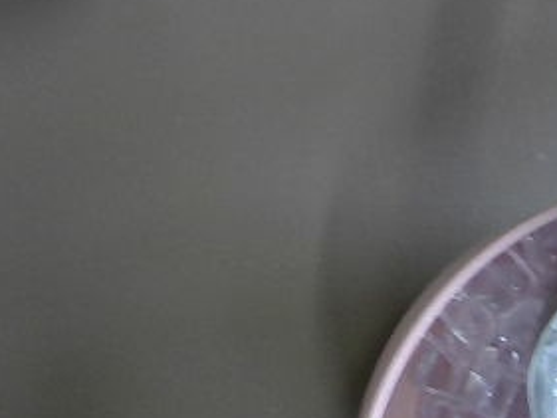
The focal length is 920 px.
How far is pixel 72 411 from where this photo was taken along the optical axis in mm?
352

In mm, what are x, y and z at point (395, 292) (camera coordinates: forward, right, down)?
(363, 46, 33)

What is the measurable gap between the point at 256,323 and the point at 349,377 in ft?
0.140

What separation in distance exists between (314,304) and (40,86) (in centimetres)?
13.3

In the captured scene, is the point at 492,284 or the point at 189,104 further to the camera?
the point at 189,104

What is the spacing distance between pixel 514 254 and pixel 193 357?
0.428ft

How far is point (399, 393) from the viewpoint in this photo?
0.341 metres

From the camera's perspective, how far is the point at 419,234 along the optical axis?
1.188 ft

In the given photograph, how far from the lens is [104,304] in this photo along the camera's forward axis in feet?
1.152

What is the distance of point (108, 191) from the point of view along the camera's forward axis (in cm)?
34.9

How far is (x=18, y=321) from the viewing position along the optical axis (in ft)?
1.142

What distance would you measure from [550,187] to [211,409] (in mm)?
160

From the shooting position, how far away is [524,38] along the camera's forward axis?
1.186ft

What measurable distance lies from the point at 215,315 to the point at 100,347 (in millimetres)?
45

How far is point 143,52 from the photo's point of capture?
34.7 centimetres

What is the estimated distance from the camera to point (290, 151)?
35.5cm

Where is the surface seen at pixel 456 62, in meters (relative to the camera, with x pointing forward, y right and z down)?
(0.359, 0.071, -0.058)

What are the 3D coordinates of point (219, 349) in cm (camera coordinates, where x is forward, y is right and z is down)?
(35.7, -2.3, 5.4)

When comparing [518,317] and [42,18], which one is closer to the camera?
[518,317]

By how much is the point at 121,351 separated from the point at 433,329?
0.119 m
